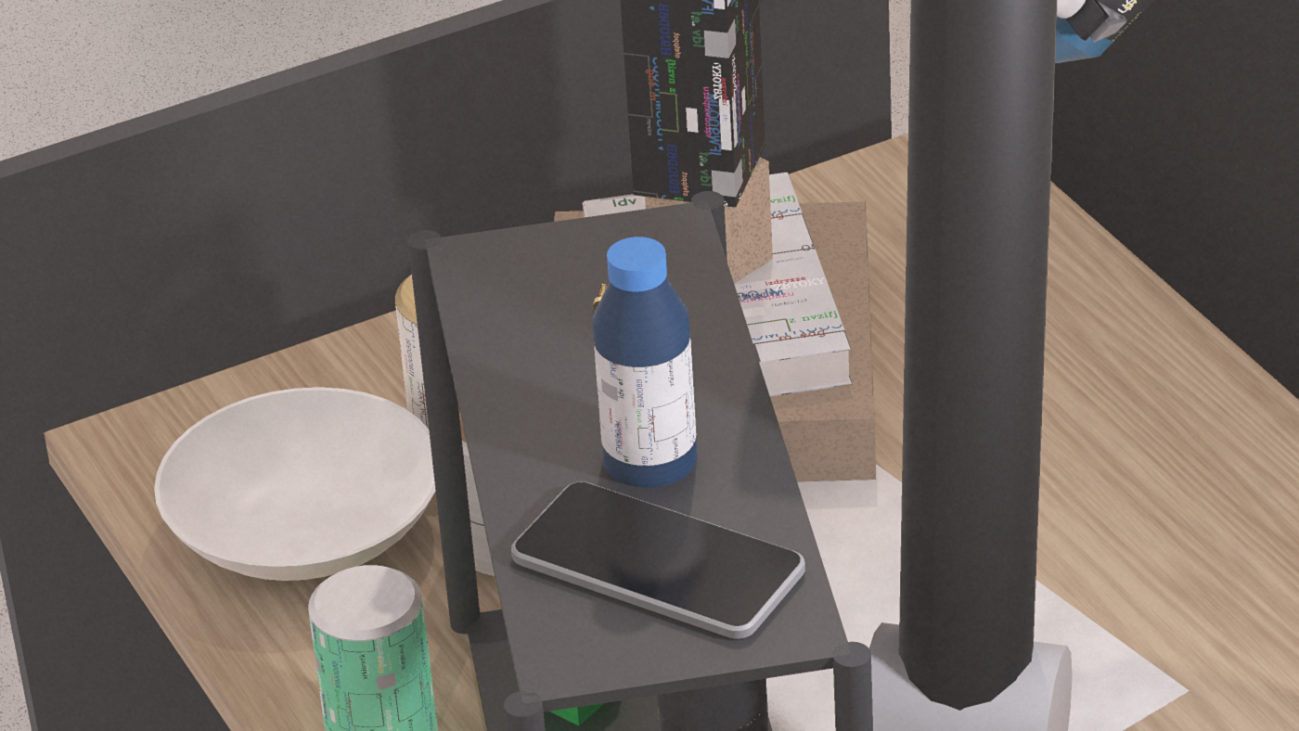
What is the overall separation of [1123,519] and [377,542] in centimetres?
47.0

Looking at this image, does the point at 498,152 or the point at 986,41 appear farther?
the point at 498,152

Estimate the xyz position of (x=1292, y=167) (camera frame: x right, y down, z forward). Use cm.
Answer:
(42.5, -13.1, 262.9)

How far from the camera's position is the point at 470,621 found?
8.035 ft

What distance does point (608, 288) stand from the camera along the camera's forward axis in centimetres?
204.5

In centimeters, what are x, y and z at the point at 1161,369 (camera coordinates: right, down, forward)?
(33.8, 0.3, 263.1)

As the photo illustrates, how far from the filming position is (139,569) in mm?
2523

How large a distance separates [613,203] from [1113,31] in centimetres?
48.7

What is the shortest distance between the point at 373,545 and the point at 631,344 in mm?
464

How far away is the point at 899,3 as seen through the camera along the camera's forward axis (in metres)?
4.379

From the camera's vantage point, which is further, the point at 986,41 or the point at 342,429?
the point at 342,429

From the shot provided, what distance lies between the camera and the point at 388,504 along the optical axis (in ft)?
8.359

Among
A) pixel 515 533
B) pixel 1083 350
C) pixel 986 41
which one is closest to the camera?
pixel 986 41

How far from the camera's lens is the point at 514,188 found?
2.904 m

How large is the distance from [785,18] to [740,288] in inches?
16.08

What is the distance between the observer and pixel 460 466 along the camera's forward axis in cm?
238.0

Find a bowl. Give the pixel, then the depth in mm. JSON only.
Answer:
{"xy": [297, 482], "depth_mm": 2576}

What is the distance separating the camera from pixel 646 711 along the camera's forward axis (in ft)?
7.796
